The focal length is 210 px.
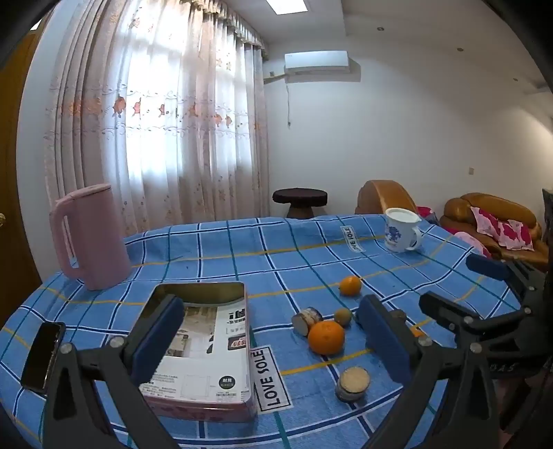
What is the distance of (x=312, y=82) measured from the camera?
2.111 meters

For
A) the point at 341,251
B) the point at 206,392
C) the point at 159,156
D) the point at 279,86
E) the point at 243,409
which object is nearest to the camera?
the point at 243,409

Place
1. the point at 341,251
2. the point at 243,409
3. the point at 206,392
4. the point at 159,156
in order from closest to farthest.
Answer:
1. the point at 243,409
2. the point at 206,392
3. the point at 341,251
4. the point at 159,156

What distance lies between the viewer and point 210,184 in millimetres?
1612

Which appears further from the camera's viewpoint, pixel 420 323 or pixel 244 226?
pixel 244 226

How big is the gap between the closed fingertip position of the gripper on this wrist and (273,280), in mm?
269

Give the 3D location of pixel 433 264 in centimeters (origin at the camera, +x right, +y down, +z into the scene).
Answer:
(39.8, 6.8, 39.9)

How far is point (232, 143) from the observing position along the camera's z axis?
1.892m

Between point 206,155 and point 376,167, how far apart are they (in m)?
1.949

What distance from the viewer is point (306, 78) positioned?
211.6 cm

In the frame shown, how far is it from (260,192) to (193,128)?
1.323 m

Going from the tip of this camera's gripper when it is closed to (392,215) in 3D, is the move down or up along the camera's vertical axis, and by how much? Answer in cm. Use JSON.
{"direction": "up", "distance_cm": 9.1}

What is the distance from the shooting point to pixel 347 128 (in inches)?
86.87

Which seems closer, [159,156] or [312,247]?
[312,247]

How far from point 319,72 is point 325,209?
6.007 feet

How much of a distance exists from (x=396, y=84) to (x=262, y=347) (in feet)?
9.785

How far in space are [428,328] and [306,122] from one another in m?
2.634

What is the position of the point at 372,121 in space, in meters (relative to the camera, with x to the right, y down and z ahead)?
(1.226, -1.386, 2.069)

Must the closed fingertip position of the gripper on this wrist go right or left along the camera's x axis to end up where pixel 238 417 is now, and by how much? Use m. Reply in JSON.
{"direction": "left", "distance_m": 0.029}

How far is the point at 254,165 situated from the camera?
2.296m

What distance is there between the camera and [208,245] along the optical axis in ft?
1.632

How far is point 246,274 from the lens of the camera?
0.418 metres

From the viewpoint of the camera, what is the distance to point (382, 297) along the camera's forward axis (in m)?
0.322

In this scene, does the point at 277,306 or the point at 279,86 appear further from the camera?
the point at 279,86

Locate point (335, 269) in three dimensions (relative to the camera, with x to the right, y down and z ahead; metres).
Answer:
(0.136, 0.069, 0.427)

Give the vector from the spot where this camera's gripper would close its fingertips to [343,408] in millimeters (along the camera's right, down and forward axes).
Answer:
(75, 143, 24)

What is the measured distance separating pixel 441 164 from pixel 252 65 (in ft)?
8.552
